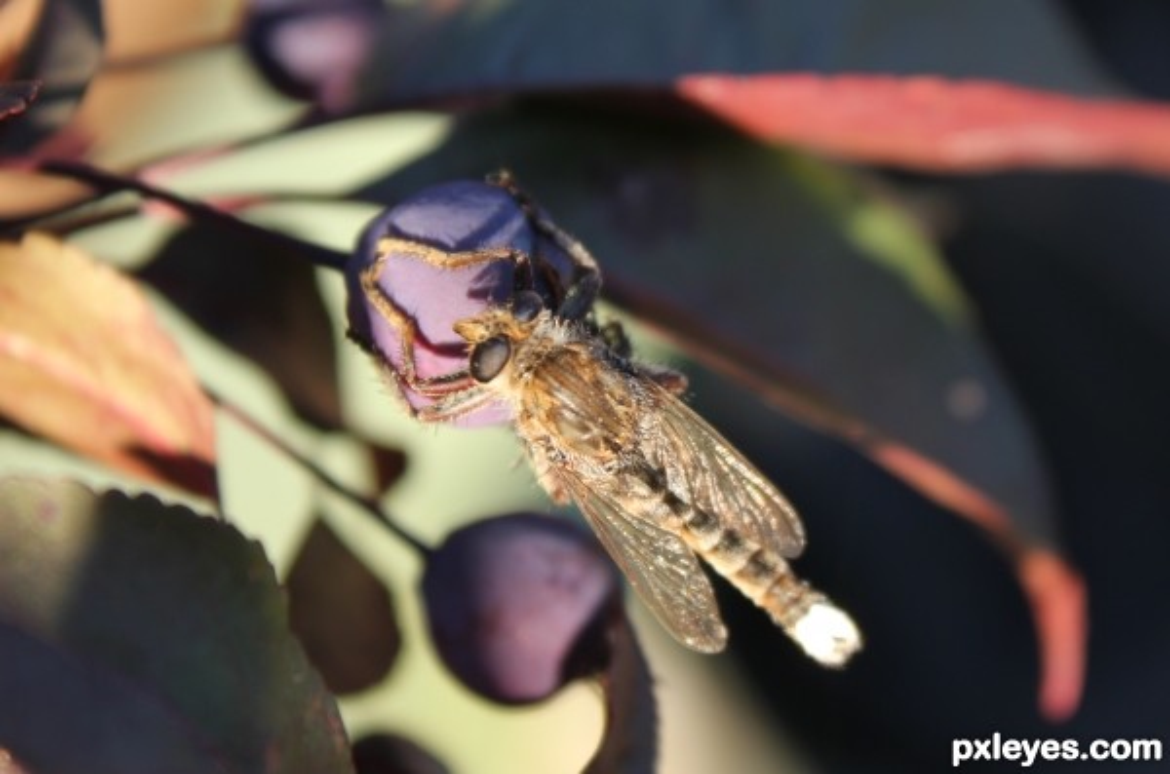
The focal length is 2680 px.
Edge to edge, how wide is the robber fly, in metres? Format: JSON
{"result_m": 0.006}
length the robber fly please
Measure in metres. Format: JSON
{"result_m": 0.026}
